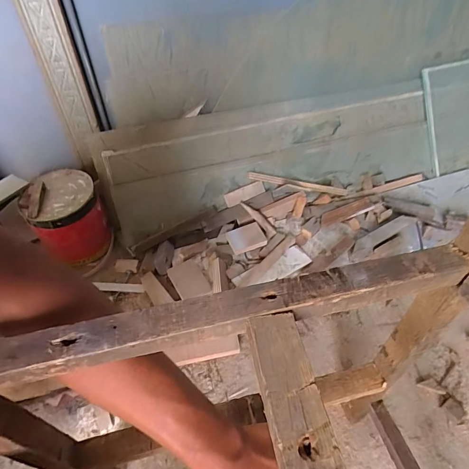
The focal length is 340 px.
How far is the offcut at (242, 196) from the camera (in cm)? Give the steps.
Opposite edges: (224, 201), (263, 184)
Real span ≈ 10.3 cm
Span in pixels = √((263 − 224)² + (201 − 184)²) = 43 px
Distance = focal length × real span ÷ span in pixels = 340 × 10.3 ÷ 43 = 81.4 cm
